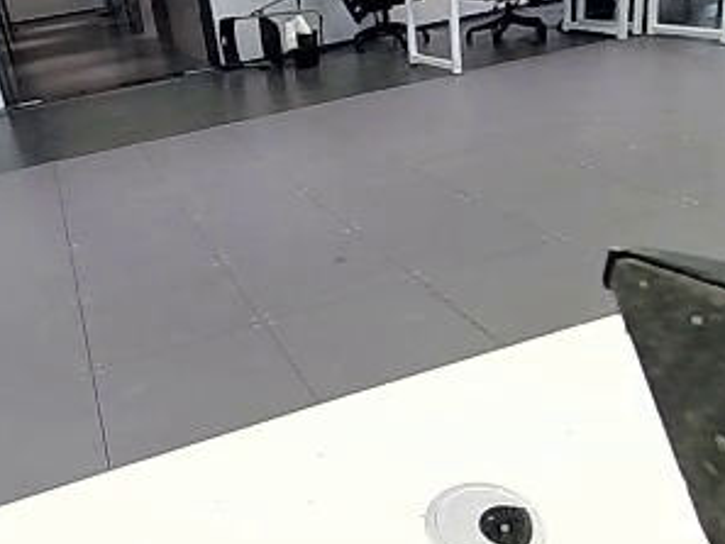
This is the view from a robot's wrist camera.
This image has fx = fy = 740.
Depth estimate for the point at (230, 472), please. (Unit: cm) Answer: 46.3cm
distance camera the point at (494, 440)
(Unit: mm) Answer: 474mm
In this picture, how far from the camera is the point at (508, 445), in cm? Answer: 47.1cm
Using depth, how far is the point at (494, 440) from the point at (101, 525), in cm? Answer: 24.5cm
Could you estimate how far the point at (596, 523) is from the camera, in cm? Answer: 40.6cm
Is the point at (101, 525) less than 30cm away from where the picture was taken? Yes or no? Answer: no
